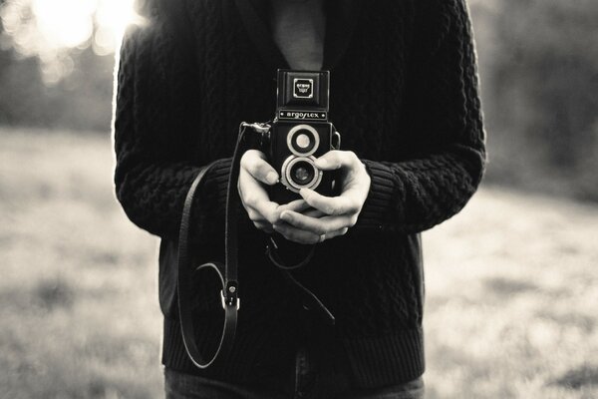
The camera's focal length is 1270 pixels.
The distance between the lens and the spot at pixel (x=203, y=119) is 1.93 m.
The segment joining the camera lens ring located at (x=289, y=170) and the spot at pixel (x=453, y=108) has a length of 0.33 m.
The camera depth at the camera lens ring located at (x=289, y=170) is 1.77 m.
The estimated depth of the twin lens reflex camera located at (x=301, y=135) from the camera is 1.80 m.
